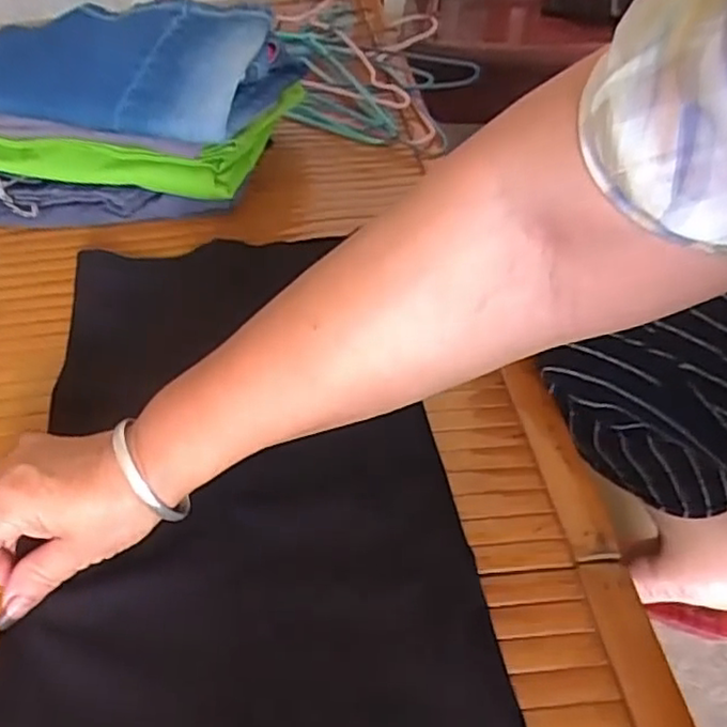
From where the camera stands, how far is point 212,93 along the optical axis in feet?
1.798

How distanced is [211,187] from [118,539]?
1.142ft

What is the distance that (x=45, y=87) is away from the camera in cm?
58.0

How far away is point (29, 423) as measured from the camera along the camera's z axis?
1.424ft

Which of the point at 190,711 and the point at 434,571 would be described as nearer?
the point at 190,711

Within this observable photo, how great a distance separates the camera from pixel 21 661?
315mm

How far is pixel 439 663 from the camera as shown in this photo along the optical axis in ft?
1.067

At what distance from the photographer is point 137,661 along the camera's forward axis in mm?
314

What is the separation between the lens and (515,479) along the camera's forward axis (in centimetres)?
41.2

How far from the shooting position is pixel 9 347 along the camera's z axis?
1.617 feet

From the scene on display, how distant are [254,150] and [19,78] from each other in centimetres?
21.2

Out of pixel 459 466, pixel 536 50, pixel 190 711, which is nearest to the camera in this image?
pixel 190 711

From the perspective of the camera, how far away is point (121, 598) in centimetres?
33.5

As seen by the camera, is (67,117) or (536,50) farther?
(536,50)

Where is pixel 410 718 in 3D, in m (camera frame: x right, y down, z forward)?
(0.021, 0.163, 0.304)

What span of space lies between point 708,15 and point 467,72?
61.0 cm

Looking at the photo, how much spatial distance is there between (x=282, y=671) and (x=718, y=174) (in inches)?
10.44

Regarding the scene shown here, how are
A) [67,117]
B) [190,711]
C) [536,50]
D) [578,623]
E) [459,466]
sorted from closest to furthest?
[190,711] < [578,623] < [459,466] < [67,117] < [536,50]

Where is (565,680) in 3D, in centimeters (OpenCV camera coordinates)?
(9.6, 15.2, 32.5)

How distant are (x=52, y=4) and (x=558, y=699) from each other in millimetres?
1603

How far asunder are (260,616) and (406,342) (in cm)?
16.0

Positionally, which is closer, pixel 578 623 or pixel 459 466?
pixel 578 623

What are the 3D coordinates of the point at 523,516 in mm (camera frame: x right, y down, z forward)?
(89, 87, 391)
